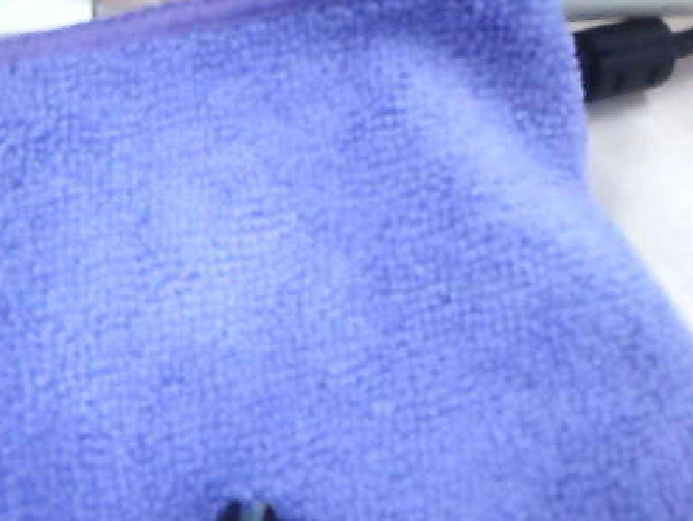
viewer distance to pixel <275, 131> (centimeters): 11
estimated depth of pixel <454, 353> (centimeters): 11
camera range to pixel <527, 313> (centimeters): 11
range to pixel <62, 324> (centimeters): 10
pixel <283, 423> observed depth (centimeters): 10
